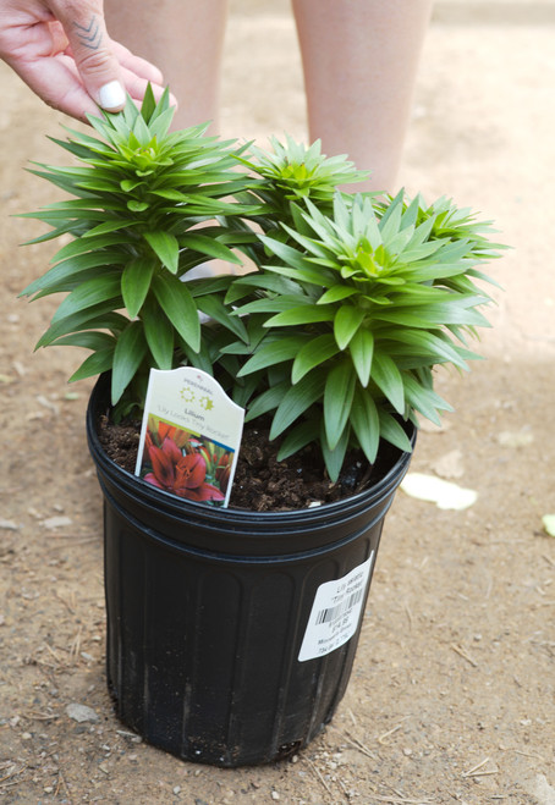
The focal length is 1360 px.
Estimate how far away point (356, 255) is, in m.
0.64
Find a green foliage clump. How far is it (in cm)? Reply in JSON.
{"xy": [276, 316], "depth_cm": 64.1}
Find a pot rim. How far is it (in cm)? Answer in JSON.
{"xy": [236, 512], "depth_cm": 64.4}
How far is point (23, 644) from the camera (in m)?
0.83
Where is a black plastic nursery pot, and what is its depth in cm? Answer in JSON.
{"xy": [234, 612], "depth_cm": 68.8}
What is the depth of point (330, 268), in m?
0.66
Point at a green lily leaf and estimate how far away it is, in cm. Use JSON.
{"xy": [127, 358], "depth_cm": 68.7}
